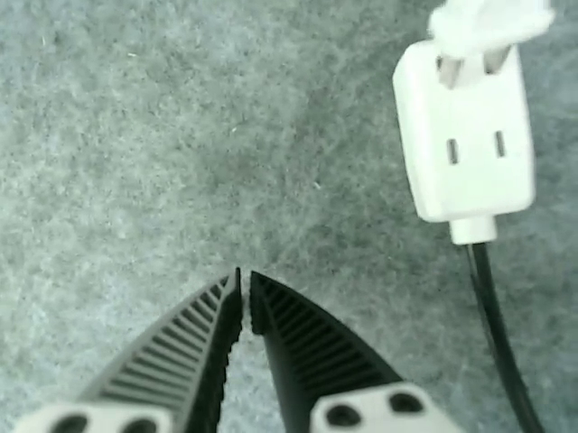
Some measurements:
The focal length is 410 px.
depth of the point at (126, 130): 14.9 centimeters
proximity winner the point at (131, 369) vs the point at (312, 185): the point at (131, 369)
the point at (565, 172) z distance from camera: 12.2 centimeters
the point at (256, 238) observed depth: 14.2 centimeters
